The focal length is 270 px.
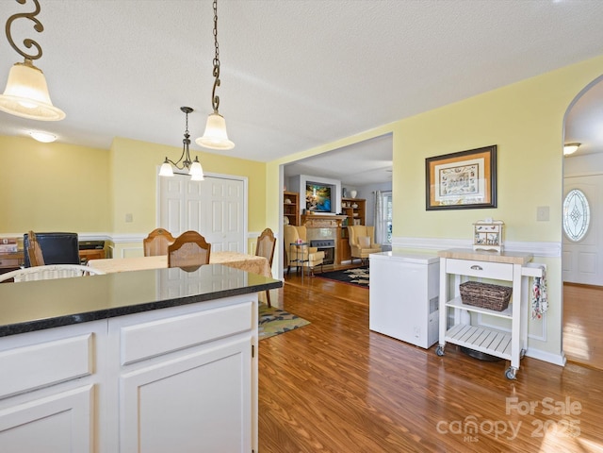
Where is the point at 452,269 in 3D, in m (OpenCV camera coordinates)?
(1.30, 0.37, 2.32)

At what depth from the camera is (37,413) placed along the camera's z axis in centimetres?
73

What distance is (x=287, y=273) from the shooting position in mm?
6242

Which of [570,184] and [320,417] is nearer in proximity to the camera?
[320,417]

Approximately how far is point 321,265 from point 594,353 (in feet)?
16.7

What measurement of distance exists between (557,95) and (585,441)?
2382 millimetres

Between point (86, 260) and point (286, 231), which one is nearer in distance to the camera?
point (86, 260)

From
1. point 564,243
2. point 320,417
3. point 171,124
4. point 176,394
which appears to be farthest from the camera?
point 564,243

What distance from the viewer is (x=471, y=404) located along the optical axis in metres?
1.70

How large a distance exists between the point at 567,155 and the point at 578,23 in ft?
13.6

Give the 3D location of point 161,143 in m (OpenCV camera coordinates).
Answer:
(-2.24, -1.32, 4.31)

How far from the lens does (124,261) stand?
273 cm

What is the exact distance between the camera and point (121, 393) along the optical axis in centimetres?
85

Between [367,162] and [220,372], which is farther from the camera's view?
[367,162]

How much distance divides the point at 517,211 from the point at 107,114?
4.39 meters

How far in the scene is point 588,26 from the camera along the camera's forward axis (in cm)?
171

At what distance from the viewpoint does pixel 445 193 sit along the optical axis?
9.29 ft

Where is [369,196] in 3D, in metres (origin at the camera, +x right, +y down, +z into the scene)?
(2.19, -0.95, 8.64)

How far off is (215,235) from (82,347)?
4.27 m

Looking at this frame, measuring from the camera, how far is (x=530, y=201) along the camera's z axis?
2.32m

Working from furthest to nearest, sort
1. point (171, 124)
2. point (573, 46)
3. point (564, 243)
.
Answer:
1. point (564, 243)
2. point (171, 124)
3. point (573, 46)

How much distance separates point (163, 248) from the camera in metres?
3.44

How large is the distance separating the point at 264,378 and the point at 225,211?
3.59m
